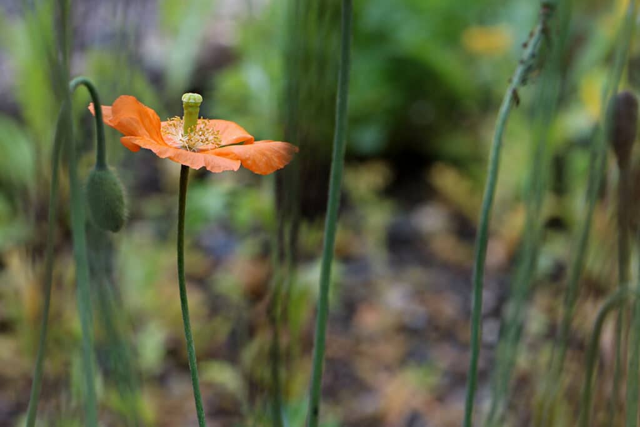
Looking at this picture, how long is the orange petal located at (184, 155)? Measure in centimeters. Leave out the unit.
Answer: 2.8
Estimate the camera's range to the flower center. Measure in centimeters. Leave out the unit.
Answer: 27.1
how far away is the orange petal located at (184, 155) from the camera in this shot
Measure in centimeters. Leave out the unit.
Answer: 23.1
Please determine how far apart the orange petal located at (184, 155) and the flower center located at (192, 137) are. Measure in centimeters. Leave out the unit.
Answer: 4.1
